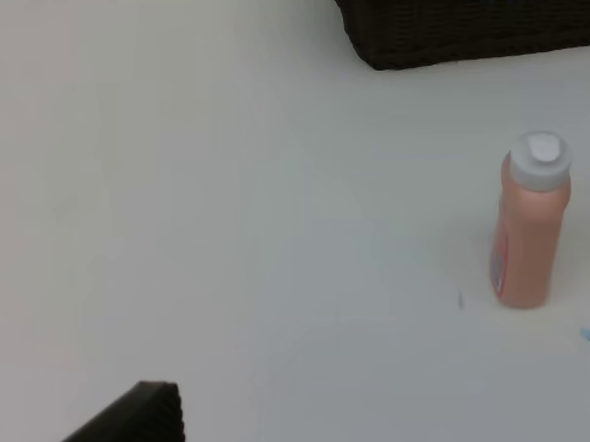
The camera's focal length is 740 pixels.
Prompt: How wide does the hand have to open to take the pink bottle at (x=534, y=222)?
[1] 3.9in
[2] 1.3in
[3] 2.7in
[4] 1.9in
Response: [2]

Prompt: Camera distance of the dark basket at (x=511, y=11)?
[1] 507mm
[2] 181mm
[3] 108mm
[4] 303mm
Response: [1]

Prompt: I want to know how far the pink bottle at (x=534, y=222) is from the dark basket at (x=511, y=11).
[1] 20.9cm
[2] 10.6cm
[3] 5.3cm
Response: [1]

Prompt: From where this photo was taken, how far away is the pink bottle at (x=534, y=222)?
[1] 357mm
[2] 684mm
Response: [1]

